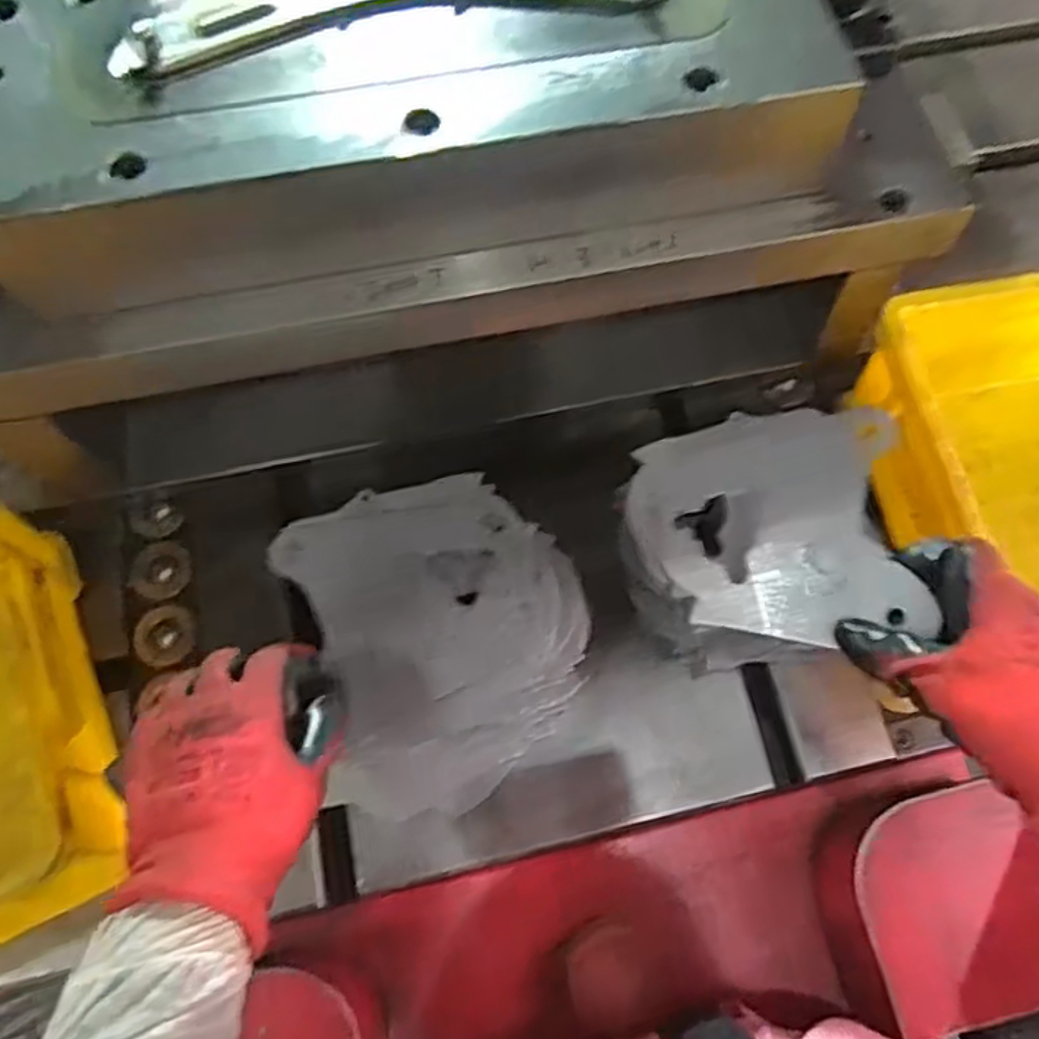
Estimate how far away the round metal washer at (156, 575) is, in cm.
61.3
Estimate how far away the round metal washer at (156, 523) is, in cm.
63.1
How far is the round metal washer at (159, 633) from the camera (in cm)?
59.5
